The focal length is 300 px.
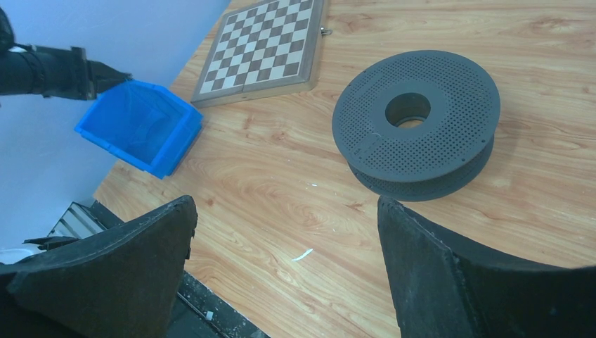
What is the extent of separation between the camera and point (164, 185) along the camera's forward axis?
0.61m

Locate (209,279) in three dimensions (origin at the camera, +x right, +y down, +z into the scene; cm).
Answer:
(-13.3, 17.3, 46.5)

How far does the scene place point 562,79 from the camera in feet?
1.25

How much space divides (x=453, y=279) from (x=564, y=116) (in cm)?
41.7

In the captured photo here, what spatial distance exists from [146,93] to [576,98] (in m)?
0.72

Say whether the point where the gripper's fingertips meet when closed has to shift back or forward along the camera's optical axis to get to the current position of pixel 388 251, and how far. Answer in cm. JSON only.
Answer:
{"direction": "back", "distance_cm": 2.3}

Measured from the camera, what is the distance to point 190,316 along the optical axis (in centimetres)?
44.9

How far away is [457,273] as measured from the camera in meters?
0.07

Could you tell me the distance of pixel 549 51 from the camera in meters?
0.41

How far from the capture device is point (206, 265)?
0.48 meters

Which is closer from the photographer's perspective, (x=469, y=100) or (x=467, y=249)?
(x=467, y=249)

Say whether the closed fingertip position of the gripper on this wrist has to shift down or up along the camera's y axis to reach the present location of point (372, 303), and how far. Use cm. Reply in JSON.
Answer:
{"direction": "down", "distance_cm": 14.3}

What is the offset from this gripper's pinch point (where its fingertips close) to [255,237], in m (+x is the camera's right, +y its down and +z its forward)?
(-0.055, 0.090, 0.316)

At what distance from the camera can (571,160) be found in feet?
1.10

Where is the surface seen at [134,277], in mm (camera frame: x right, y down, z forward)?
(-50, 34, 93)

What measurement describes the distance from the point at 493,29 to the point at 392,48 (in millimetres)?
149

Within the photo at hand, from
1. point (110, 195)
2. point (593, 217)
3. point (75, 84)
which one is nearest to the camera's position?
point (593, 217)

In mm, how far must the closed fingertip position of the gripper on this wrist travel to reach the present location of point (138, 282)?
72

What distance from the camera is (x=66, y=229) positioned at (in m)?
0.68

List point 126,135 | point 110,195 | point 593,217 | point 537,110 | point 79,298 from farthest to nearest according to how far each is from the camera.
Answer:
point 126,135 > point 110,195 > point 537,110 > point 593,217 > point 79,298

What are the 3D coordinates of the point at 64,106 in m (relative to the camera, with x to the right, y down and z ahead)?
(-0.496, -0.130, 0.641)

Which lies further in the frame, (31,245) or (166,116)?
(166,116)

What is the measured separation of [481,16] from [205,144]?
0.54m

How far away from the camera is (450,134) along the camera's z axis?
1.118 ft

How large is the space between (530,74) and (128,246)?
0.50 metres

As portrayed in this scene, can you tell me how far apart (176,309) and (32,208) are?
0.46 metres

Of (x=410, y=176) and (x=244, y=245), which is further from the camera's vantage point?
(x=244, y=245)
